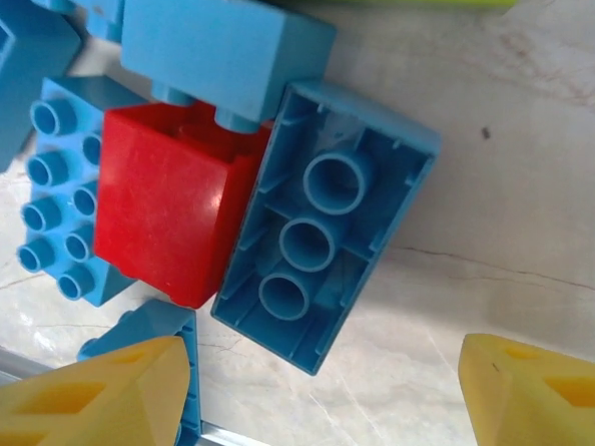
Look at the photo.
Q: How do I reposition the tool tip sideways and up or down so it's aimed at the blue brick located at 58,215?
A: 7.8 cm to the left, 1.9 cm up
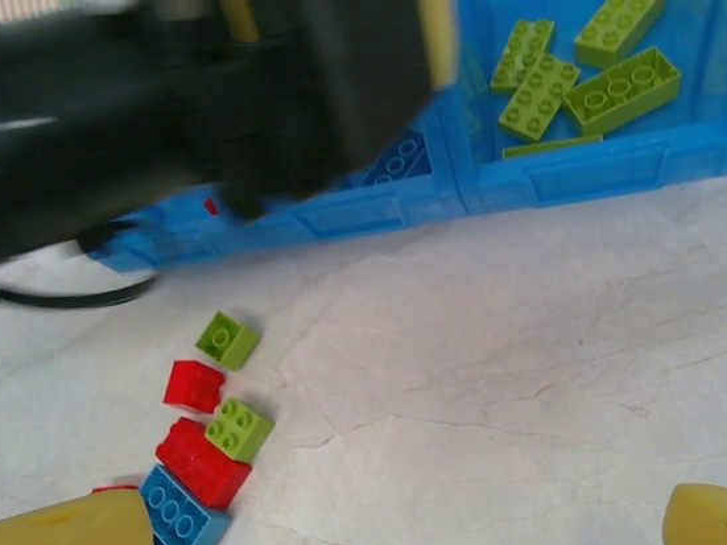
Q: How do I reposition the tool tip sideways and up or down so it's aimed at the small blue brick located at 189,528?
A: 13.4 cm to the left, 19.2 cm down
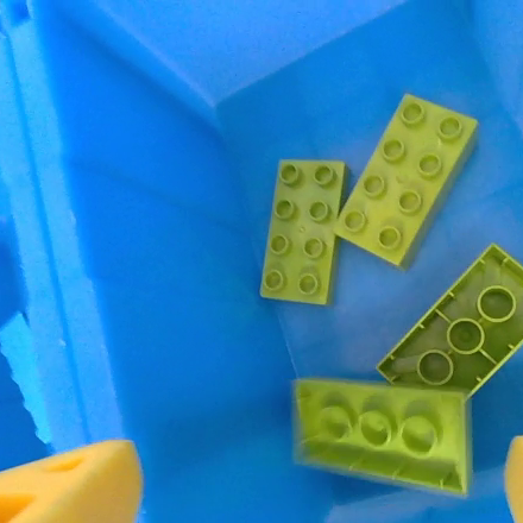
Q: How do I reposition the tool tip sideways and up or down so it's aimed at the small green brick located at 427,143?
A: 4.3 cm to the right, 4.2 cm up
